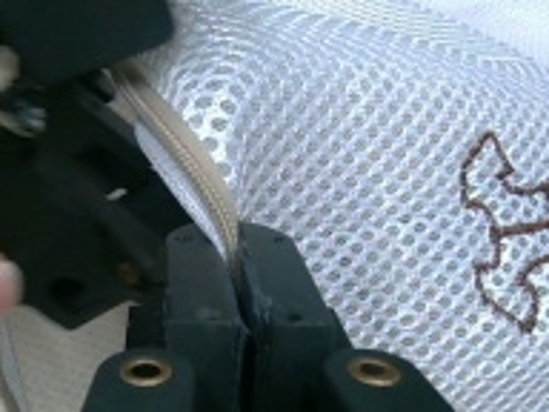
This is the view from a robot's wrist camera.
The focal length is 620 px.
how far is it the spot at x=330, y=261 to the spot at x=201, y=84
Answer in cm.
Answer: Approx. 6.0 centimetres.
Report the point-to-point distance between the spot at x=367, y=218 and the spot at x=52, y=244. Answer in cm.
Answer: Approx. 9.2 centimetres.
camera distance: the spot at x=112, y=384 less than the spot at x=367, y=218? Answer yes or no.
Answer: Yes.
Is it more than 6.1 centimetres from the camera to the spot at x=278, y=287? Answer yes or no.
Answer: Yes.
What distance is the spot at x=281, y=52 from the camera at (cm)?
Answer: Approx. 16.0 centimetres.
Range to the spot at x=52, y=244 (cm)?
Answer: Approx. 10.6 centimetres.
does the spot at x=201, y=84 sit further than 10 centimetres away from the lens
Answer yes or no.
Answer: Yes.
